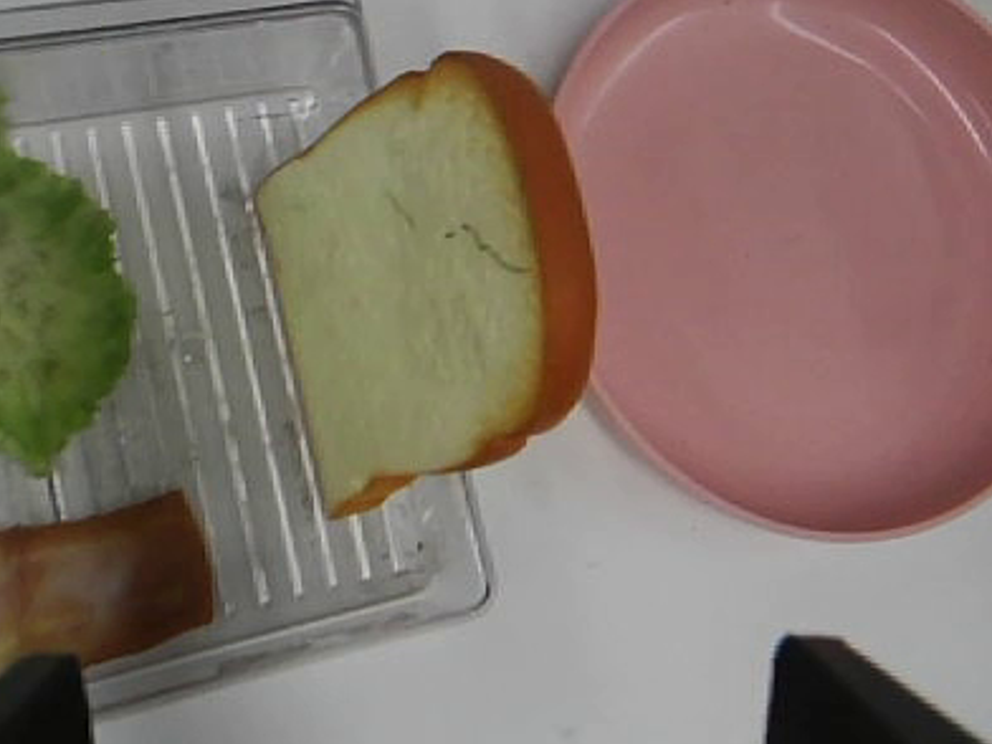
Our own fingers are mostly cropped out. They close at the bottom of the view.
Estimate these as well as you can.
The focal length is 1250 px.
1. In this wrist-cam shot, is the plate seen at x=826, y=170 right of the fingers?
Yes
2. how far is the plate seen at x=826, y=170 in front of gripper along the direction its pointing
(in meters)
0.354 meters
